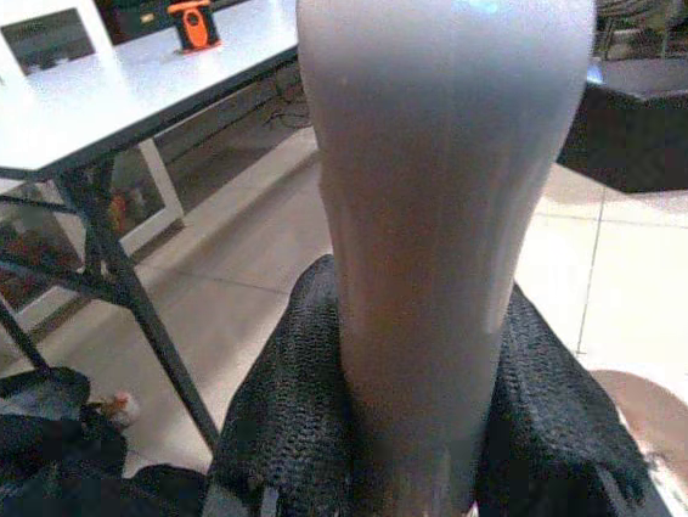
measured depth of the spot at pixel (x=97, y=200): 591 millimeters.
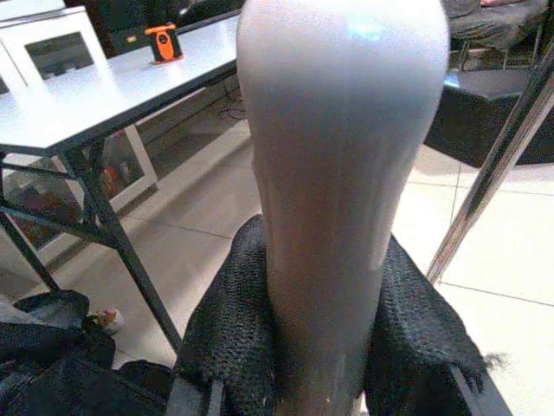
measured depth of the spot at pixel (x=286, y=328): 63 millimeters.
